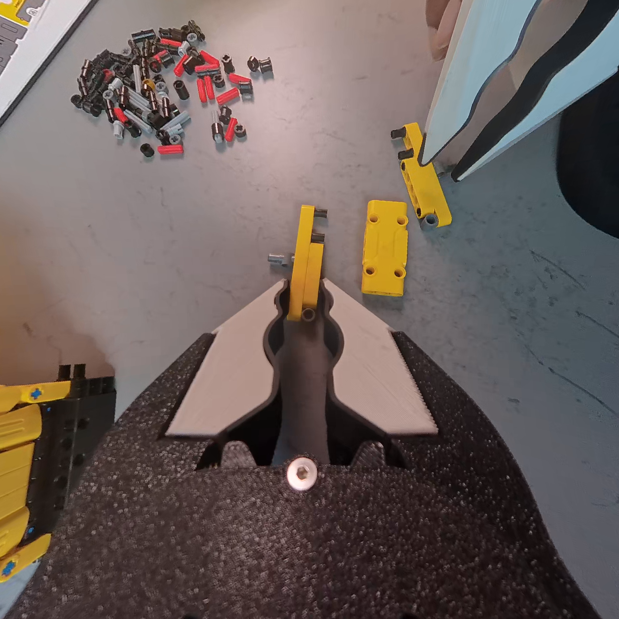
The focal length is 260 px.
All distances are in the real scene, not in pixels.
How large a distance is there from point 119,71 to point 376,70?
7.09 inches

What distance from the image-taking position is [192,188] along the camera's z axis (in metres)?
0.17

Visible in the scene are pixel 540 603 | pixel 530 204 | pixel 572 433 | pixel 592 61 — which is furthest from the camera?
pixel 530 204

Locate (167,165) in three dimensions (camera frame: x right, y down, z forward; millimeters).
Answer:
(-95, -96, 174)

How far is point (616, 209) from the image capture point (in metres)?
0.14

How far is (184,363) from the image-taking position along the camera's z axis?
82 millimetres

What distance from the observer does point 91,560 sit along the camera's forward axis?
0.04 m

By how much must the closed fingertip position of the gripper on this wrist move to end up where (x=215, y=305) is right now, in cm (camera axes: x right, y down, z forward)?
(-5.6, 1.2, 0.3)

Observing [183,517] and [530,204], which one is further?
[530,204]

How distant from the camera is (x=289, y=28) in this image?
190 mm

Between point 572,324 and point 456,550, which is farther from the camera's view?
point 572,324

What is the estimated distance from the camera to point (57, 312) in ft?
0.52

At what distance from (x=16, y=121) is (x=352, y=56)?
0.24 m

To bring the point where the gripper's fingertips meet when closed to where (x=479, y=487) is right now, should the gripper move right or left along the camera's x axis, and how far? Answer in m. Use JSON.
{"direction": "right", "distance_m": 0.035}

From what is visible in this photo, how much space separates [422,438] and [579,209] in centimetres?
18.6

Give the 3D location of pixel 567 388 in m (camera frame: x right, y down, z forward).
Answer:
(0.139, 0.042, 0.139)

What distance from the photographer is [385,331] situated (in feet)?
0.32

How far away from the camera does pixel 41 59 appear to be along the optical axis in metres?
0.19

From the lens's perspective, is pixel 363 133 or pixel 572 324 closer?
pixel 572 324

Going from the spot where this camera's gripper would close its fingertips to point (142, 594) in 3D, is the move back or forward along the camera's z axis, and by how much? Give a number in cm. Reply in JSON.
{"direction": "back", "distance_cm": 11.4}

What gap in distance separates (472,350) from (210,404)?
0.14 metres

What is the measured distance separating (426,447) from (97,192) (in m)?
0.23

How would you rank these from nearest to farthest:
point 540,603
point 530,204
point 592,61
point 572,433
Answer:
1. point 540,603
2. point 592,61
3. point 572,433
4. point 530,204

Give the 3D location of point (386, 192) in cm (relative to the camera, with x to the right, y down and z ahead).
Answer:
(4.9, -7.4, 16.5)

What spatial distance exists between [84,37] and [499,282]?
340 mm

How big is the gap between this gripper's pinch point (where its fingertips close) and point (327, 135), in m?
0.10

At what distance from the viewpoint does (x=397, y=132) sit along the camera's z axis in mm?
165
